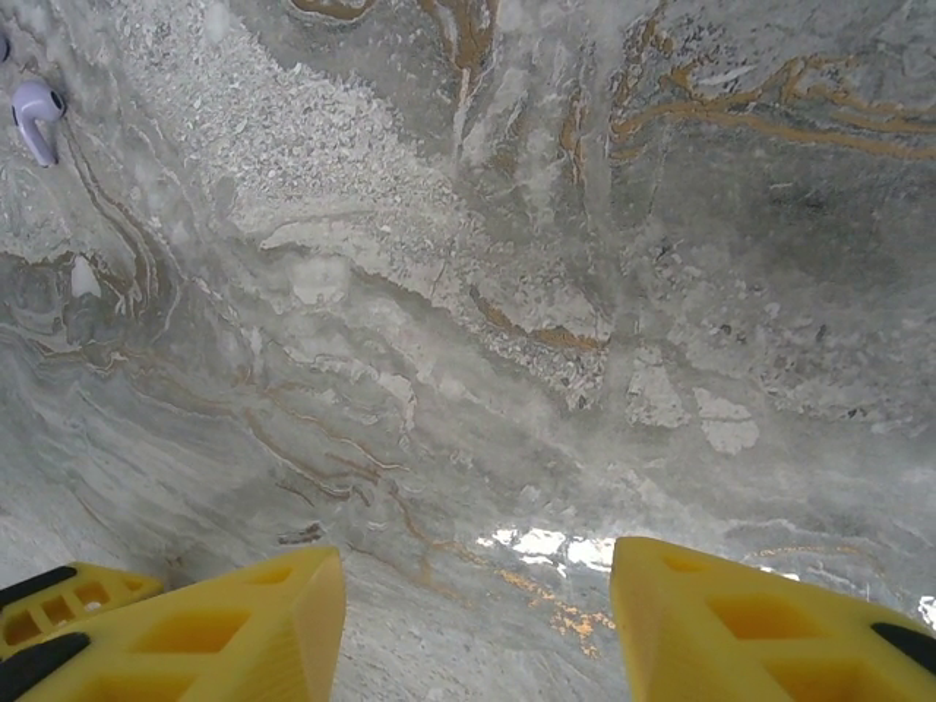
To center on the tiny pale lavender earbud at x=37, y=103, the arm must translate left.
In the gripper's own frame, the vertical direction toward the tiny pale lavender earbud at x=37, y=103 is up.
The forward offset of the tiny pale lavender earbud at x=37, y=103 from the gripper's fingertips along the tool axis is 18 cm.
